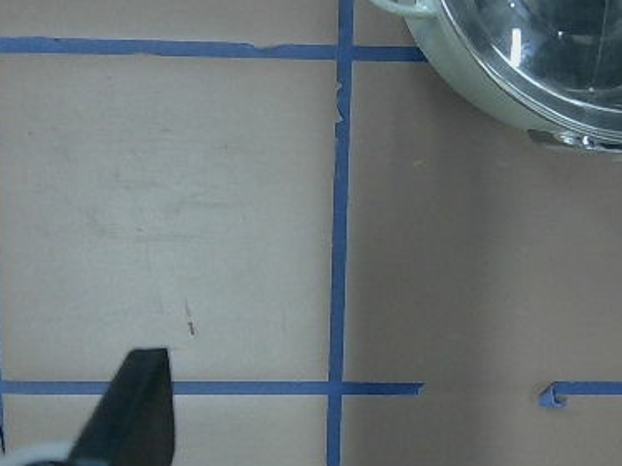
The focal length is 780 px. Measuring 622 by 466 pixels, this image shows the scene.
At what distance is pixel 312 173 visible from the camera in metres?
0.529

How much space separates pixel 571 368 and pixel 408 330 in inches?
4.84

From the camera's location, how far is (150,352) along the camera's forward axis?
0.476ft

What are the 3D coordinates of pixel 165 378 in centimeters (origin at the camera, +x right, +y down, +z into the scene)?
(-2.6, 2.6, 14.2)

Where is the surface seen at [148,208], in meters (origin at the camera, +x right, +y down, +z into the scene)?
(-0.111, -0.017, 0.535)

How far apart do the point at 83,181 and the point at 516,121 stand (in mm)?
288

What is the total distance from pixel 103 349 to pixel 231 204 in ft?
0.451

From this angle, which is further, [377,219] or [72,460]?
[377,219]

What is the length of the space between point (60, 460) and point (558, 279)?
48.5 cm

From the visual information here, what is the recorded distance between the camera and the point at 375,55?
51.0 cm

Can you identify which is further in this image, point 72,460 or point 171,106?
point 171,106

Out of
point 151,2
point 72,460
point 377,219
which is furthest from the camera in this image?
point 377,219

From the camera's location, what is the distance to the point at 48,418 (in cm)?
57.0

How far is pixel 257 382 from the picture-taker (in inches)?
22.24

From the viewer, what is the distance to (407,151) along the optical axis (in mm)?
525

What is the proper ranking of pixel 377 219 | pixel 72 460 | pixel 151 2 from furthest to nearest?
pixel 377 219 → pixel 151 2 → pixel 72 460

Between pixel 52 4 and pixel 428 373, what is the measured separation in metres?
0.361

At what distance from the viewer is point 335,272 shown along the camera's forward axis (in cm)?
54.6

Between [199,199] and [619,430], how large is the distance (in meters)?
0.350

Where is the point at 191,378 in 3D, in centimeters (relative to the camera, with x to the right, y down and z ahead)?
(-8.4, 10.3, 56.4)

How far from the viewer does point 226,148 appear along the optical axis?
0.525m

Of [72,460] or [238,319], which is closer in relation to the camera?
[72,460]

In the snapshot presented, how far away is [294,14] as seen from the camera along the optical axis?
504 mm
